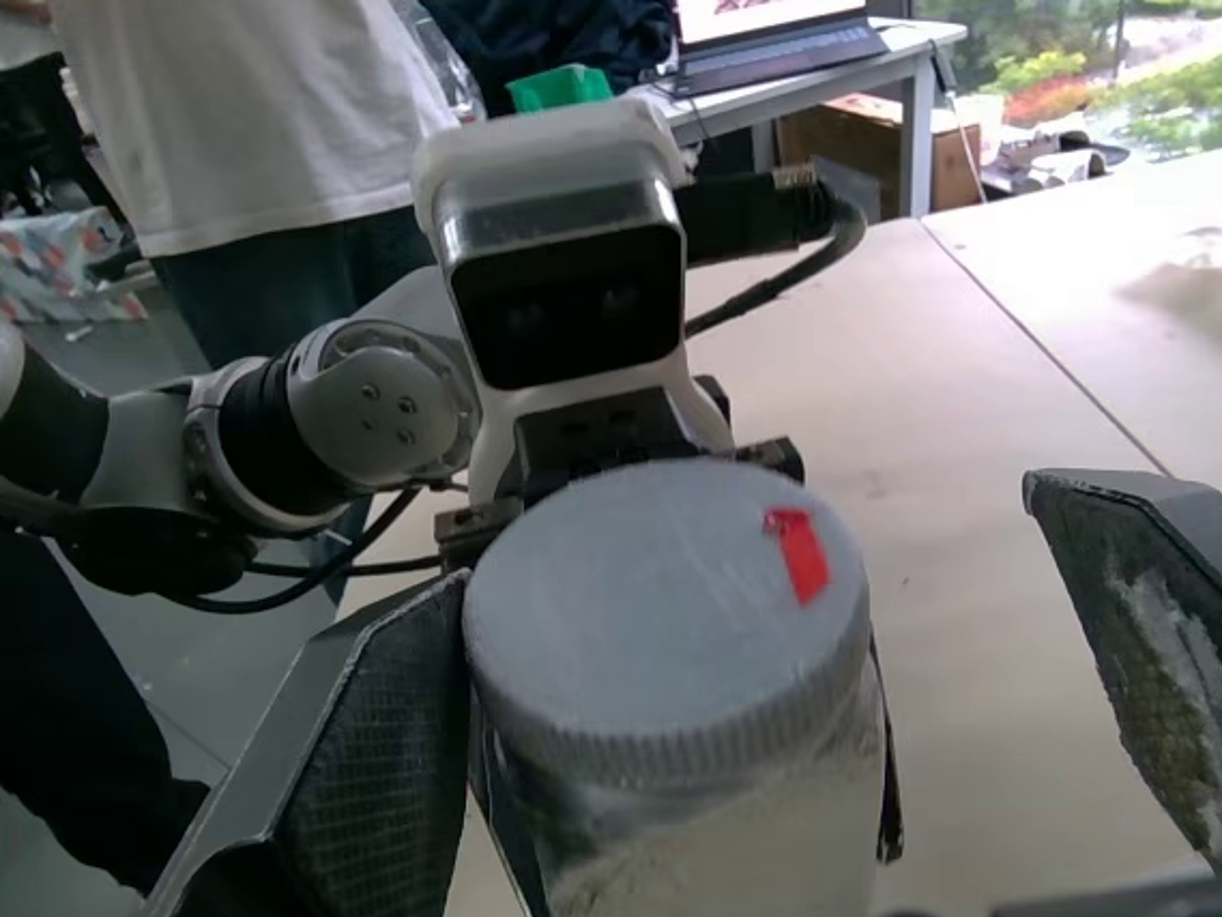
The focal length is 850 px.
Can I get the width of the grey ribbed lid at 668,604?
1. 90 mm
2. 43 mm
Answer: 2
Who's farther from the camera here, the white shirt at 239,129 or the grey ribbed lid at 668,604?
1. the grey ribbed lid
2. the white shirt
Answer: 2
